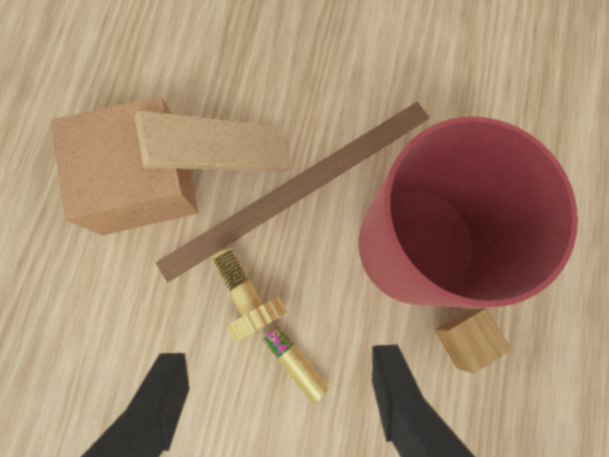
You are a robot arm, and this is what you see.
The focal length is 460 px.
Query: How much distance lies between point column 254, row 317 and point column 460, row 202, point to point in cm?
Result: 20.2
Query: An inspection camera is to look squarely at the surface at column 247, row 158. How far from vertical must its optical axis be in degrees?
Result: 38
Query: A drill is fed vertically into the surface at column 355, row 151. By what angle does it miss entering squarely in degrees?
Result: 0
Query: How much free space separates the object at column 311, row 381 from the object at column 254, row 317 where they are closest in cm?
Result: 0.5
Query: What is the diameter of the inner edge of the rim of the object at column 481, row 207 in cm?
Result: 10.8
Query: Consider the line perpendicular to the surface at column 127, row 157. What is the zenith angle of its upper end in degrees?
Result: 0
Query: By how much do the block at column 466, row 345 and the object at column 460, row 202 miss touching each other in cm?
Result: 1.6
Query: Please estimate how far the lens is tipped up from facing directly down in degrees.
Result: 11
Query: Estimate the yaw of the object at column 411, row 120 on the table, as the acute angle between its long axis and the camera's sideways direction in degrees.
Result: 33
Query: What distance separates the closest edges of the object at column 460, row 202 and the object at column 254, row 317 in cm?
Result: 7.5
